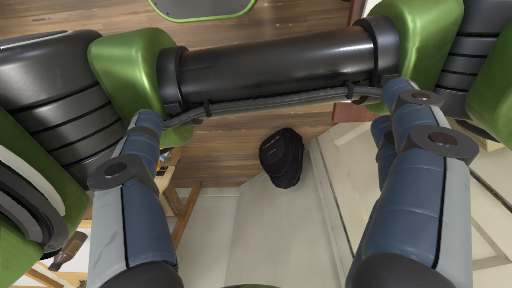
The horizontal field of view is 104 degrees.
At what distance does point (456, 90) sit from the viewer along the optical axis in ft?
0.540

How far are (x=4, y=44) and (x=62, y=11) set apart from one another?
1474mm

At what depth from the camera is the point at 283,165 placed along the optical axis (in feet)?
4.255

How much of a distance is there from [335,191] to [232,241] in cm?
87.2

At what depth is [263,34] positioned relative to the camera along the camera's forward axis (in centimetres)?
111.5

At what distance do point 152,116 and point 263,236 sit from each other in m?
1.341

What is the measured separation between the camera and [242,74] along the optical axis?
15.9 cm

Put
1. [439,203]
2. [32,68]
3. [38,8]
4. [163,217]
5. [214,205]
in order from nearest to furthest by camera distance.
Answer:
1. [439,203]
2. [163,217]
3. [32,68]
4. [38,8]
5. [214,205]

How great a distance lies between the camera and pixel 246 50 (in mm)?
162

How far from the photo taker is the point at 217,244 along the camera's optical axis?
1517mm

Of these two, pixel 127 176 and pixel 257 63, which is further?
pixel 257 63

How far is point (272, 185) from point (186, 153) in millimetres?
761

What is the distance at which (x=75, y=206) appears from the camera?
15.3cm

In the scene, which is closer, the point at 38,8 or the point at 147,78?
the point at 147,78

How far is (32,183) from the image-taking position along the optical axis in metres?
0.111

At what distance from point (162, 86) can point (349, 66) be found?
0.146m

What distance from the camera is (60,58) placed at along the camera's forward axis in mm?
136

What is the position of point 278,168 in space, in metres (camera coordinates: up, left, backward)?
(-0.160, -0.147, -1.316)

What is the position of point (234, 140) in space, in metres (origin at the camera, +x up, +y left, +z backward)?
(0.027, 0.168, -1.580)

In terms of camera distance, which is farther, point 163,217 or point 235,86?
point 235,86

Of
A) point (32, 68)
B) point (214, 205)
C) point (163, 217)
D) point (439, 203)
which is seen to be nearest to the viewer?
point (439, 203)

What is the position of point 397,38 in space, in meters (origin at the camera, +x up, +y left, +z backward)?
(0.076, -0.102, -0.146)

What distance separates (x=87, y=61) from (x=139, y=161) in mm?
123
